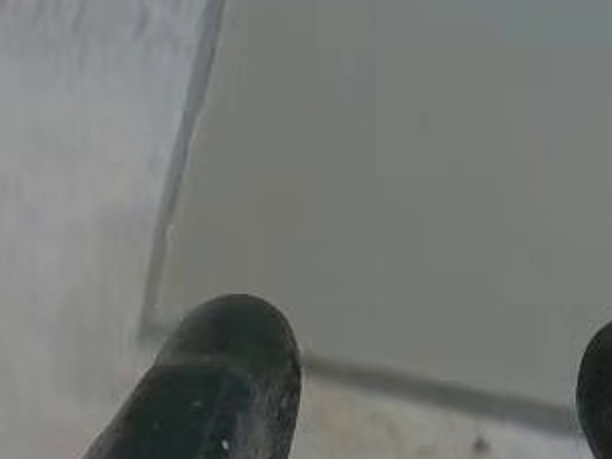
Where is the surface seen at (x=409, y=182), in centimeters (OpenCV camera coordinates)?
(2.5, -1.1, 19.4)

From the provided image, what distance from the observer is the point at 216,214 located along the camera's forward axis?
0.20 m

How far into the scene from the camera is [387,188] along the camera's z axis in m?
0.20

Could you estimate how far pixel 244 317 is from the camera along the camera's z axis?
0.10 m

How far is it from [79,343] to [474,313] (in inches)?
3.98

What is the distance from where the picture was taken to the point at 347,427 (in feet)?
0.72

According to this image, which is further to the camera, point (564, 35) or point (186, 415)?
point (564, 35)

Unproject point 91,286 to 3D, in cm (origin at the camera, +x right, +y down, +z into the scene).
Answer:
(-5.3, 1.5, 20.9)

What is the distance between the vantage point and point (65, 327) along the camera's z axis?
0.21 meters

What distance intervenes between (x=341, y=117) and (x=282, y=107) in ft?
0.04

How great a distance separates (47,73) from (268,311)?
0.375ft

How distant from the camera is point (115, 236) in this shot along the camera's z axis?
0.20 m

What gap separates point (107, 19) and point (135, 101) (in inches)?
0.73

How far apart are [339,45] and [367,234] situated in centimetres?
4.5

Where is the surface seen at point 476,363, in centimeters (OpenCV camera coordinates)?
(4.5, 3.6, 21.2)

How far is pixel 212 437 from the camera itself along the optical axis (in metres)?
0.07

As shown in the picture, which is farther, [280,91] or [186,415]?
[280,91]

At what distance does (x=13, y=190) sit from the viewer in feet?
0.66

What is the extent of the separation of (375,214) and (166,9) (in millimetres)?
66

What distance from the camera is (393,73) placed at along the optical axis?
0.610 feet
